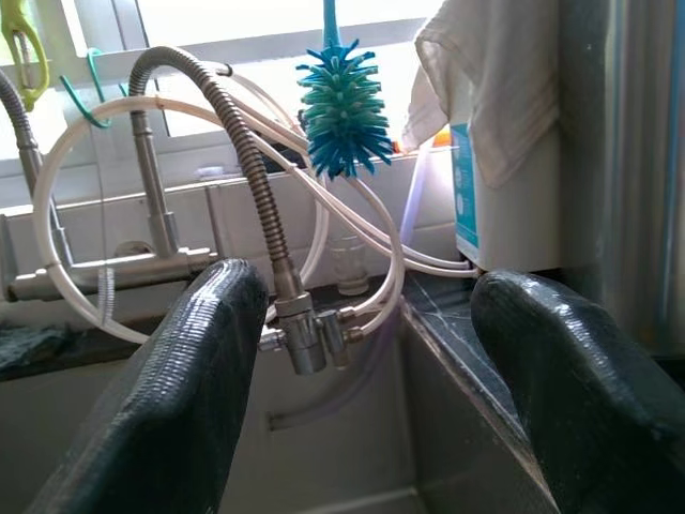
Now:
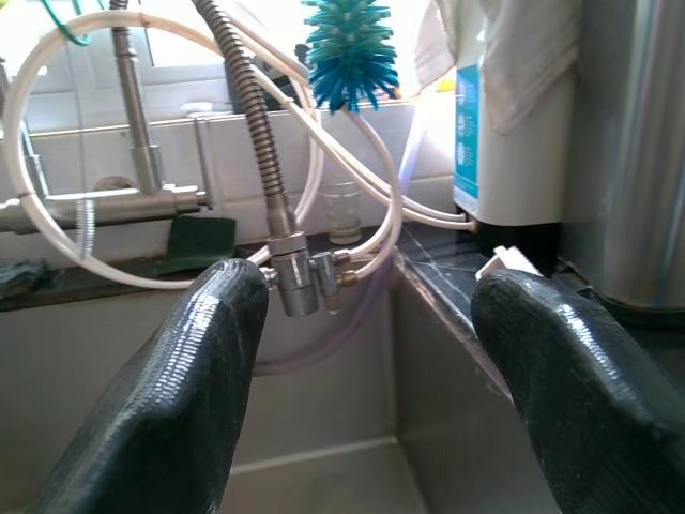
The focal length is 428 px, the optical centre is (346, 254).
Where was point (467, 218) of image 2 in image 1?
[470, 266]
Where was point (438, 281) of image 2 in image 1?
[443, 331]
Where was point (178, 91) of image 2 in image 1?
[191, 158]
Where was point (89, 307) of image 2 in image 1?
[109, 369]
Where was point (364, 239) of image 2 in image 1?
[371, 290]
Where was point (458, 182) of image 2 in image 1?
[460, 231]
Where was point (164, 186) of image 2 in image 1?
[179, 250]
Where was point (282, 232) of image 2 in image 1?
[288, 294]
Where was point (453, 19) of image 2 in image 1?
[442, 83]
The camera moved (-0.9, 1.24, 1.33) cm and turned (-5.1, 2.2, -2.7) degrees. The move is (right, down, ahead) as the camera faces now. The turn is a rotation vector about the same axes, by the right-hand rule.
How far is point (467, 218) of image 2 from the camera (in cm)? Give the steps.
Same point in image 1: (470, 266)
Lens distortion: small
With the camera's turn undone = (470, 266) rotated by (5.1, -2.2, 2.7) degrees = (453, 233)
Parallax in y = 233 - 218 = 15 px
Pixels from centre = 233 - 254 = -21 px
Depth = (focal length * move down - pixels from centre * move ahead) / parallax = (428 * 1.24 - (-21) * 1.33) / 15 = (530.72 - (-27.93)) / 15 = 558.65 / 15 = 37.2 cm
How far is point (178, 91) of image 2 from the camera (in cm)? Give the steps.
Same point in image 1: (191, 158)
Lens distortion: small
With the camera's turn undone = (191, 158) rotated by (5.1, -2.2, 2.7) degrees = (174, 107)
Parallax in y = 107 - 91 = 16 px
Pixels from centre = 107 - 254 = -147 px
Depth = (focal length * move down - pixels from centre * move ahead) / parallax = (428 * 1.24 - (-147) * 1.33) / 16 = (530.72 - (-195.51)) / 16 = 726.23 / 16 = 45.4 cm
